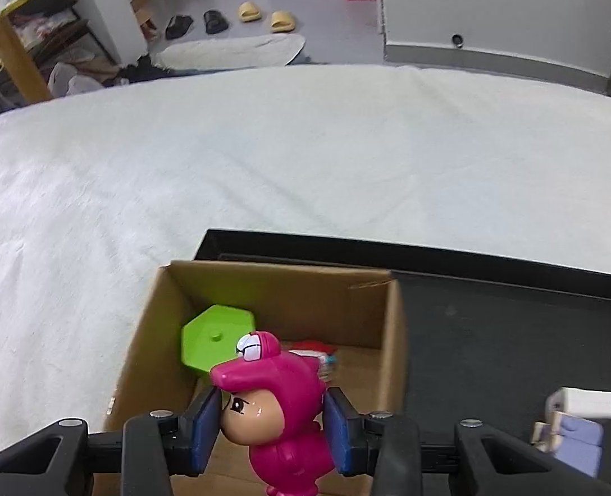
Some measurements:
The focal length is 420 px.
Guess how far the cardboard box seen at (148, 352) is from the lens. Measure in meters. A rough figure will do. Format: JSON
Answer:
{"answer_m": 0.24}
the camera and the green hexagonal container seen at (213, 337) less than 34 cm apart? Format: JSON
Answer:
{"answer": true}
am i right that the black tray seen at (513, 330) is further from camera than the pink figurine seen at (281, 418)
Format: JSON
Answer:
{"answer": true}
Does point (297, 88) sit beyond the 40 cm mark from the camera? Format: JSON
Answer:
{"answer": true}
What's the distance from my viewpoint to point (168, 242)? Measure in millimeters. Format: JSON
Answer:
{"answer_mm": 410}
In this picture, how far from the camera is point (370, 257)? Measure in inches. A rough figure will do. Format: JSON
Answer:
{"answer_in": 14}
